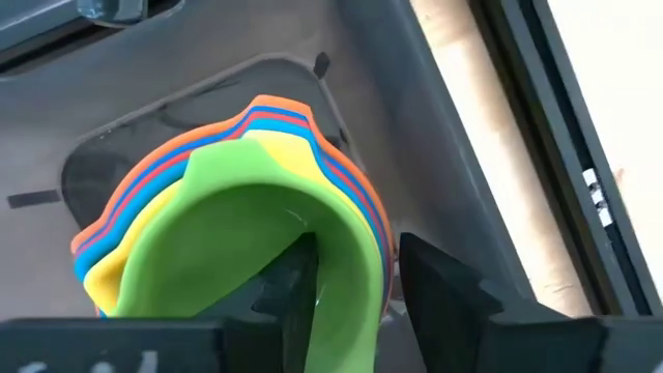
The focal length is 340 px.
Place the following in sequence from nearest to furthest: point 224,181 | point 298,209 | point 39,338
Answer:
point 39,338 < point 224,181 < point 298,209

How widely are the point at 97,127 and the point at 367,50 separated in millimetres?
121

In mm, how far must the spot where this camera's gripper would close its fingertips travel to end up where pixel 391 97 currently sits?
72

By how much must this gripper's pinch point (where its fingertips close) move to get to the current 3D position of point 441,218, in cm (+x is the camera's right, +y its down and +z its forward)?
(4.1, -0.5, 4.4)

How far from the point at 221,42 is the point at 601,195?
7.13 inches

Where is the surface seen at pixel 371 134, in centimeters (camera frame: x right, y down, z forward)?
(2.0, -2.5, 15.3)

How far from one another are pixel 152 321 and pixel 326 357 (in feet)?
0.235

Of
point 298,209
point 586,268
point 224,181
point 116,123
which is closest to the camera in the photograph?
point 224,181

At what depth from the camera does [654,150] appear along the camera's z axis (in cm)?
16.8

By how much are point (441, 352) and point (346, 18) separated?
13.4 cm

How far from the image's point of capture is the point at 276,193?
0.321ft

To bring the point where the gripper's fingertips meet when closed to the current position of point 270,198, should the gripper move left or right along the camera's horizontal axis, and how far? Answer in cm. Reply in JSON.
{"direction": "left", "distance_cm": 2.7}

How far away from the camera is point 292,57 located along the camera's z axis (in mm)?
147

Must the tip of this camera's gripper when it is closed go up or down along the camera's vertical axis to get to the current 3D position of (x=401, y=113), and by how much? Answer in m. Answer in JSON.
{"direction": "up", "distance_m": 0.051}

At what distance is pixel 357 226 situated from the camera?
86mm

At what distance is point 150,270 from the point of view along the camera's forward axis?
86 millimetres

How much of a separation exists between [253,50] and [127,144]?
0.068 m

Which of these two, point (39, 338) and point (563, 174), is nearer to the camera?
point (39, 338)

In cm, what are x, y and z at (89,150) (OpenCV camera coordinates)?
(-10.3, -1.6, 14.3)

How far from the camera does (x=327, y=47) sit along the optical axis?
14.7cm

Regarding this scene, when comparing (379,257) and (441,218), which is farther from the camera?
(441,218)

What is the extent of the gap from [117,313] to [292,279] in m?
0.046

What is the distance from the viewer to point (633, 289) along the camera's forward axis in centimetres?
15.6

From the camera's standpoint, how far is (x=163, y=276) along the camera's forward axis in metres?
0.090

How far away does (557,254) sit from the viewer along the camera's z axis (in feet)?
0.549

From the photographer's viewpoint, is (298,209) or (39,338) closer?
(39,338)

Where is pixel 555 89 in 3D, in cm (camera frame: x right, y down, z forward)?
(9.9, -4.3, 14.5)
